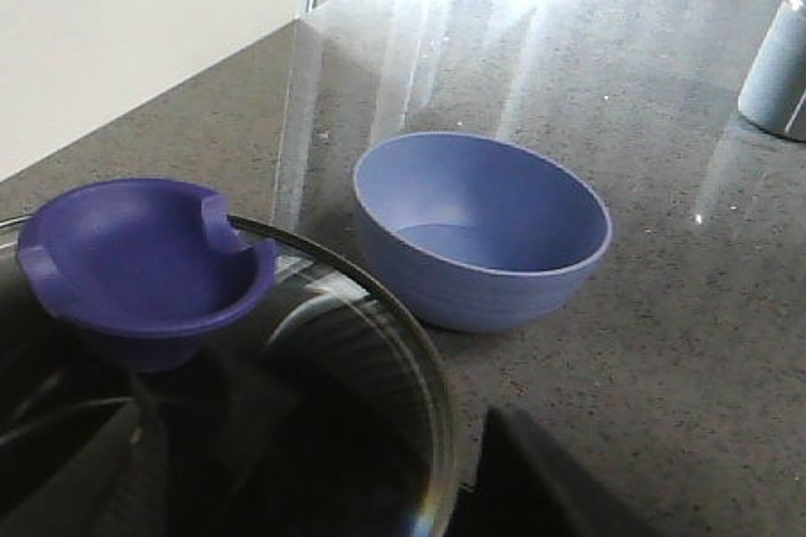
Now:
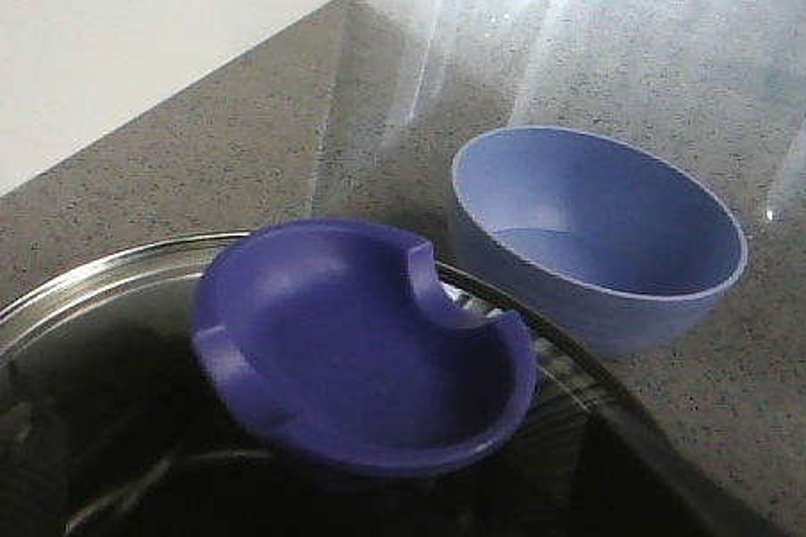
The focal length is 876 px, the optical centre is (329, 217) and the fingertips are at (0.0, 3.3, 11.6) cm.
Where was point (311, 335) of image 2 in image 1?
[120, 257]
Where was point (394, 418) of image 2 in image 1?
[166, 306]
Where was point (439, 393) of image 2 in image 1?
[207, 292]
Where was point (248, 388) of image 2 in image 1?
[54, 283]
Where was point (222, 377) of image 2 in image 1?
[39, 276]
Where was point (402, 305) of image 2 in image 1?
[195, 240]
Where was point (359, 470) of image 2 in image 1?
[123, 333]
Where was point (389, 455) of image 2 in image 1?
[151, 324]
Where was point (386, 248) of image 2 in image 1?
[184, 198]
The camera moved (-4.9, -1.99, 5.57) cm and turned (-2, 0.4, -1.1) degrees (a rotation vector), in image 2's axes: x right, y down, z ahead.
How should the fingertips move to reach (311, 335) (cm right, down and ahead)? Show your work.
Match in image 1: (120, 257)
Lens distortion: small
With the camera's turn undone = (120, 257) rotated by (2, -0.4, 1.1) degrees = (113, 222)
Disparity in x = 113 - 311 = -198 px
Pixels from centre = 113 - 329 = -216 px
Depth = (focal length × move right - pixels from centre × move ahead) / disparity = (876 × (-4.9) - (-216) × 5.57) / (-198) = (-4292.4 - (-1203.12)) / (-198) = -3089.28 / (-198) = 15.6 cm
Right of the camera = (x - centre x) × depth / focal length = (311 - 329) × 15.6 / 876 = -0.3 cm
Down from the camera = (y - centre y) × depth / focal length = (335 - 217) × 15.6 / 876 = 2.1 cm
Offset = (right, down, depth) - fingertips = (-0.3, 2.1, 15.6) - (0.0, 3.3, 11.6) = (-0.3, -1.2, 4.0) cm
Between the fingers? no
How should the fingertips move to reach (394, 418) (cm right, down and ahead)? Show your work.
Match in image 1: (166, 306)
Lens distortion: small
With the camera's turn undone = (166, 306) rotated by (2, -0.4, 1.1) degrees = (159, 272)
Disparity in x = 159 - 394 = -235 px
Pixels from centre = 159 - 329 = -170 px
Depth = (focal length × move right - pixels from centre × move ahead) / disparity = (876 × (-4.9) - (-170) × 5.57) / (-235) = (-4292.4 - (-946.9)) / (-235) = -3345.5 / (-235) = 14.2 cm
Right of the camera = (x - centre x) × depth / focal length = (394 - 329) × 14.2 / 876 = 1.1 cm
Down from the camera = (y - centre y) × depth / focal length = (418 - 217) × 14.2 / 876 = 3.3 cm
Offset = (right, down, depth) - fingertips = (1.1, 3.3, 14.2) - (0.0, 3.3, 11.6) = (1.1, 0.0, 2.6) cm
Between the fingers? no
